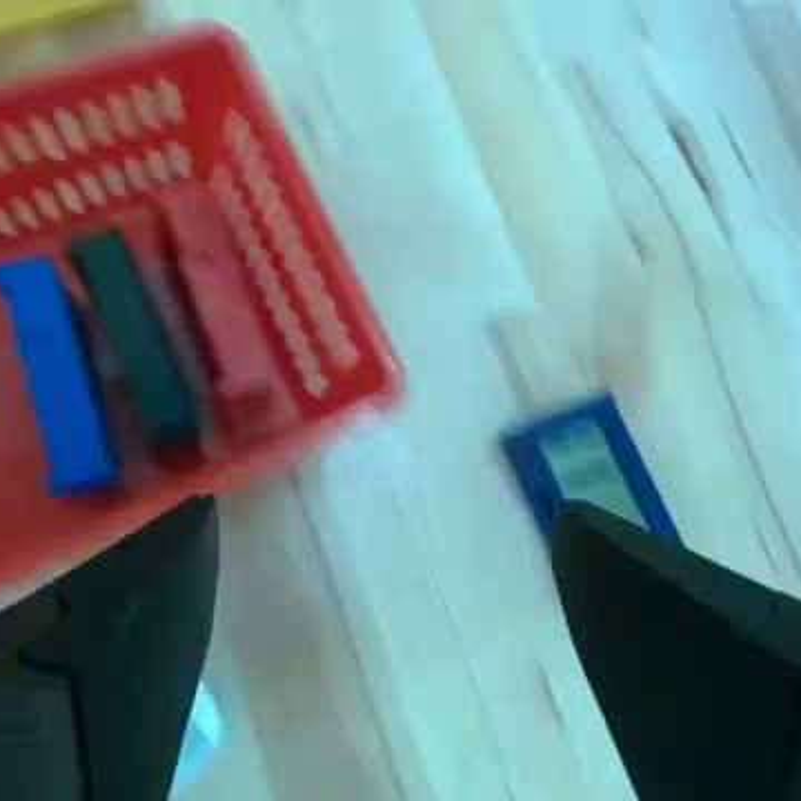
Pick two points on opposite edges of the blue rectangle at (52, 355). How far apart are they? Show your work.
True span ≈ 6.2 cm
Edge pixels: (26, 259), (90, 491)
Span in the image = sqrt((90 - 26)^2 + (491 - 259)^2) = 241 px
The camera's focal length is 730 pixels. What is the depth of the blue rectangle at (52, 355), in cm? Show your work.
Distance = focal length * true span / span in the image = 730 * 6.2 / 241 = 18.8 cm
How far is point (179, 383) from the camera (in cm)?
18.6
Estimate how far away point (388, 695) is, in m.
0.211
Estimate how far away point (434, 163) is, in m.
0.253
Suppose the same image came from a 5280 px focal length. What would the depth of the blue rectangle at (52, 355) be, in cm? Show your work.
Distance = focal length * true span / span in the image = 5280 * 6.2 / 241 = 135.8 cm
